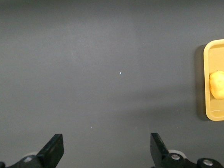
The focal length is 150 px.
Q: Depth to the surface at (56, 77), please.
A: 20.5 inches.
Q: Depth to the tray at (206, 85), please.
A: 18.6 inches.
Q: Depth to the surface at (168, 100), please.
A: 20.2 inches.
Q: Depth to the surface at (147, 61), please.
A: 19.7 inches.
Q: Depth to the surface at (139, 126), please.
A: 20.9 inches.
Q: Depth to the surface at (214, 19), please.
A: 18.6 inches.
